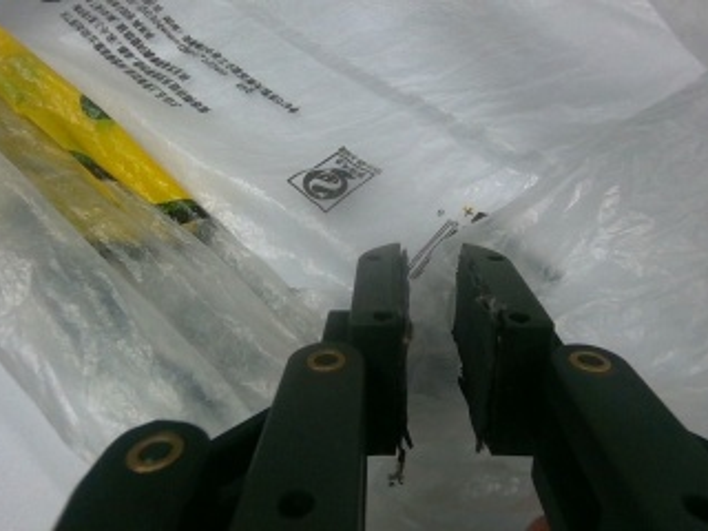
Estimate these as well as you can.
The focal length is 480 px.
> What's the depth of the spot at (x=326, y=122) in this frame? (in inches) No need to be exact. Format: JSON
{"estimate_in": 6}
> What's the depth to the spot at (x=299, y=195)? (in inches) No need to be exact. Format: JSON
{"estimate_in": 5}
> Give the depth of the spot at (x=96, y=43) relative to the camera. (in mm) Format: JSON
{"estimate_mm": 174}
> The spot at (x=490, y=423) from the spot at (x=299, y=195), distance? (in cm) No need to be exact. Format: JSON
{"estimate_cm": 8}
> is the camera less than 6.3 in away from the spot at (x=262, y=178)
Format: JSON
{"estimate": true}
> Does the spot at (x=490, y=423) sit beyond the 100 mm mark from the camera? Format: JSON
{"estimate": false}
